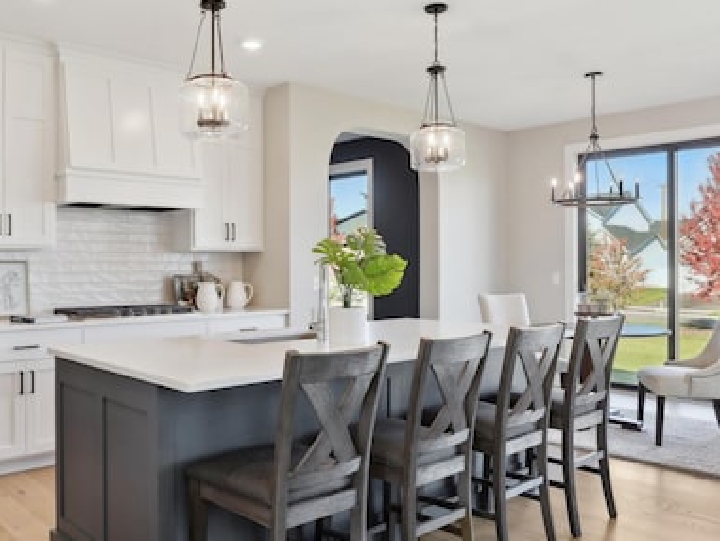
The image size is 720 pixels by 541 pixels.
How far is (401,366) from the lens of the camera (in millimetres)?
3230

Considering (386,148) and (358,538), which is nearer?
(358,538)

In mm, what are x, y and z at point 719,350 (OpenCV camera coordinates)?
(2629, 600, 5576)

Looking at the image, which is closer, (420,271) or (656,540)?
(656,540)

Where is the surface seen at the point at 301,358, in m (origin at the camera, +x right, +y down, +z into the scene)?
(-0.18, 0.26, 2.05)

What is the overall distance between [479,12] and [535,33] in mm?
602

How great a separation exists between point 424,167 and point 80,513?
2.68 meters

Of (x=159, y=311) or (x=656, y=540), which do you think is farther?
(x=159, y=311)

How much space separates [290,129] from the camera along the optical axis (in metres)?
5.59

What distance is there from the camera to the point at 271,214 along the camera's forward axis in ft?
18.8

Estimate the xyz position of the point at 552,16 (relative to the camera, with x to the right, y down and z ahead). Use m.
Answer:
(1.11, -1.49, 4.31)

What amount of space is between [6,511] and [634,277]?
600 centimetres

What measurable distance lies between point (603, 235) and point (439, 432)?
5.33 metres

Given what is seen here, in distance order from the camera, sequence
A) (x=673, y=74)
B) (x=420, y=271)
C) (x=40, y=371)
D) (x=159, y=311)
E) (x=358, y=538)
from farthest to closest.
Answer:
1. (x=420, y=271)
2. (x=673, y=74)
3. (x=159, y=311)
4. (x=40, y=371)
5. (x=358, y=538)

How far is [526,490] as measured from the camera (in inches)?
124

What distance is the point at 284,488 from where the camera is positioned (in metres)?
2.12

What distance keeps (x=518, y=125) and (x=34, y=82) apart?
5041 mm

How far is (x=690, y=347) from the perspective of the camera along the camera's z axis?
272 inches

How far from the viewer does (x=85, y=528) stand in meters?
2.69

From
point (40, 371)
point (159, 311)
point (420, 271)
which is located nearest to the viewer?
point (40, 371)

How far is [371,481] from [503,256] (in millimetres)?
5259

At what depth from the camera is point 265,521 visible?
2.13 m

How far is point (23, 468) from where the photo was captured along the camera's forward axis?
4064mm
